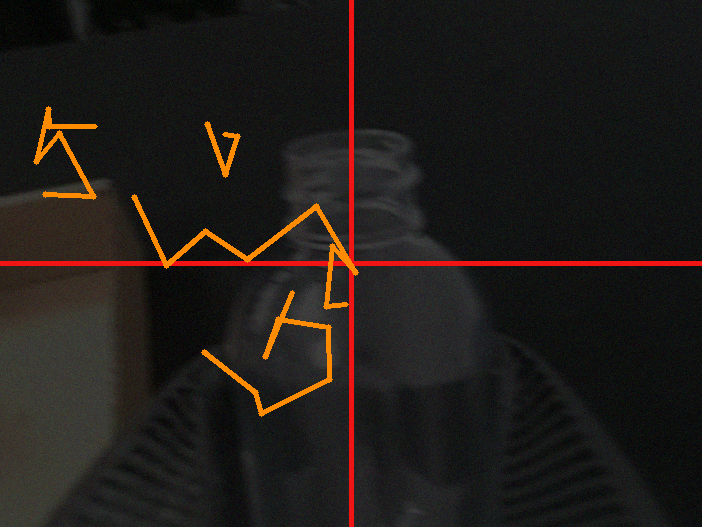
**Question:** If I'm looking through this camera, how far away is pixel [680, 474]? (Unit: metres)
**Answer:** 0.255 meters from the camera.

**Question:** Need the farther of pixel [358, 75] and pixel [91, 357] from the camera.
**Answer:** I'd go with pixel [358, 75].

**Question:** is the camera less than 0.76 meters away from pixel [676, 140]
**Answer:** yep

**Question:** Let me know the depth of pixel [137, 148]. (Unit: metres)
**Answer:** I'd estimate 0.379 meters.

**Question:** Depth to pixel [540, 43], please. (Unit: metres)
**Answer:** Maybe 0.390 meters.

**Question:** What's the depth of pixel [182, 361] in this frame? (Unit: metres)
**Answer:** Depth: 0.305 meters.

